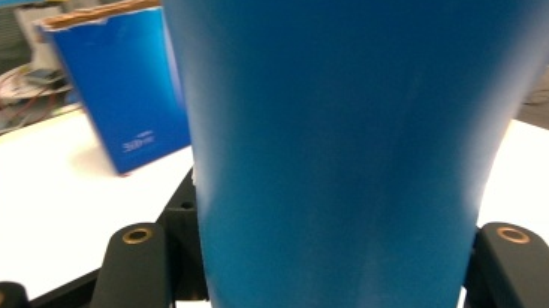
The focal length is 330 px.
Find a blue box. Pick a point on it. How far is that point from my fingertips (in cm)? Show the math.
Where the fingertips would meet: at (300, 177), depth ≈ 11.2 cm
Blue box: at (112, 48), depth ≈ 31.9 cm
Forward = object depth - fingertip depth = 31.9 - 11.2 = 20.7 cm
Right of the fingertips ≈ -16.9 cm
Down from the fingertips ≈ -11.5 cm
Straight-line distance = √(forward² + right² + down²) = √(20.7² + (-16.9)² + (-11.5)²) = 29.1 cm
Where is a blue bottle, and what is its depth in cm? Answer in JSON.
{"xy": [358, 79], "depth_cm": 3.9}
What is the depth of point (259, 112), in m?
0.044
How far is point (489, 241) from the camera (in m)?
0.070
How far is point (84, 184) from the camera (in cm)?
37.4
